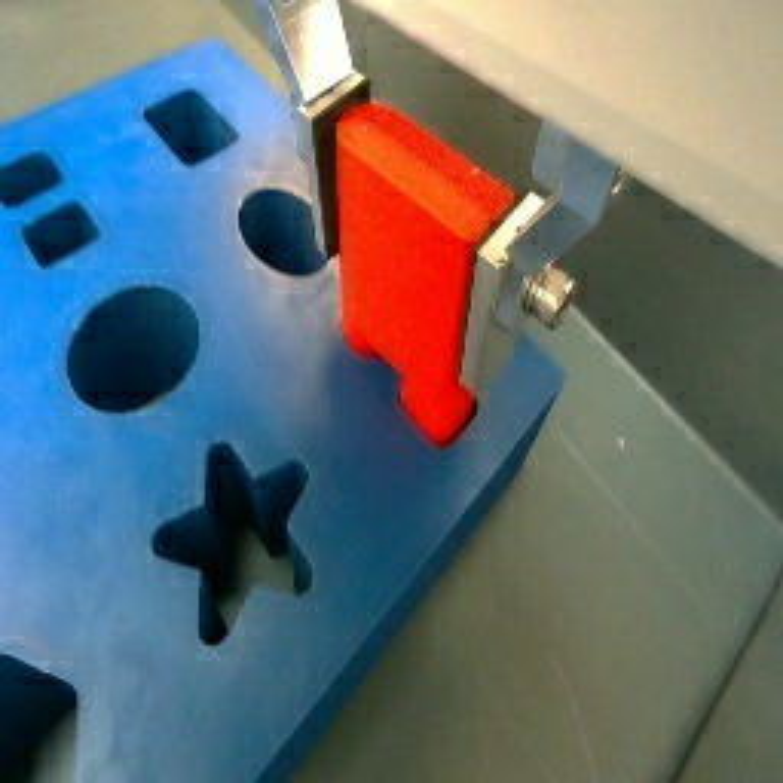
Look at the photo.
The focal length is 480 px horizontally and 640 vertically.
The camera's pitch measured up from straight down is 36°.
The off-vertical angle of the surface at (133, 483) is 89°.
